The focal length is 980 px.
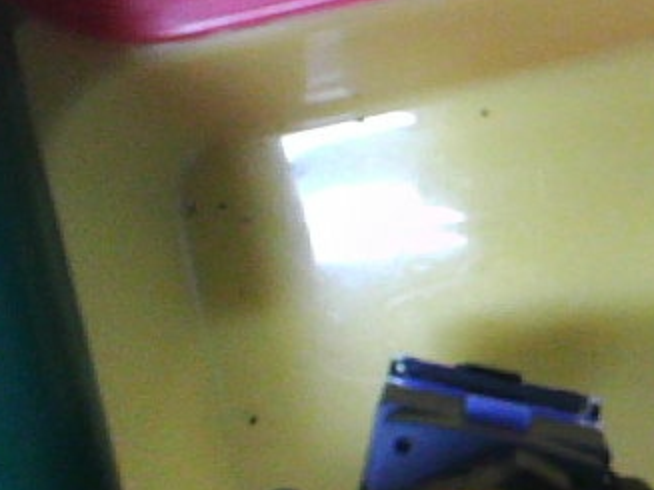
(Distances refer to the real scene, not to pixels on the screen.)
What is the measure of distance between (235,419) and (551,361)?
5.8 centimetres

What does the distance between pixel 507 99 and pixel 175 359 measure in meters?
0.071

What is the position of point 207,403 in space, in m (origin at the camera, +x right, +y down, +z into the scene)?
(-0.021, 0.028, 0.178)

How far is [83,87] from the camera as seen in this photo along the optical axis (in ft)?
0.471

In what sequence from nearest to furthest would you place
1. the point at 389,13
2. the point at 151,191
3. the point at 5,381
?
the point at 5,381
the point at 389,13
the point at 151,191

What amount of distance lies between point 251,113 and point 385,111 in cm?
2.3

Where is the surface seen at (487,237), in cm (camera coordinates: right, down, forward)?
(2.8, -0.1, 16.9)

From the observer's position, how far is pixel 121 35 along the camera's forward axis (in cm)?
14.4

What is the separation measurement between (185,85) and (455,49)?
41 millimetres

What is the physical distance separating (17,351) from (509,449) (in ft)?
0.185

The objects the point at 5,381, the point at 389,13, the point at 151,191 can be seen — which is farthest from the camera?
the point at 151,191

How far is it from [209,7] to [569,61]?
59 mm

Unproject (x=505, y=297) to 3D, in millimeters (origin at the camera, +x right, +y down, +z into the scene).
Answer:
(31, 9, 169)

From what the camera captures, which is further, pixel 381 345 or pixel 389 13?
pixel 381 345

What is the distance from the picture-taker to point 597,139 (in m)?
0.164

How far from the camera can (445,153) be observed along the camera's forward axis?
0.554 ft

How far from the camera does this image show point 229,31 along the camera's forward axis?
0.144m

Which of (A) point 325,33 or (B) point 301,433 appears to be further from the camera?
(B) point 301,433

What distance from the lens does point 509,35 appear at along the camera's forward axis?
0.499 feet

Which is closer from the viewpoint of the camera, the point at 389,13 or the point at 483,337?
the point at 389,13

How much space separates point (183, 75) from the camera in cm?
15.0

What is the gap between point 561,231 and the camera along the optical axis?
166 millimetres

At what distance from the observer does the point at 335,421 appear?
0.579 ft
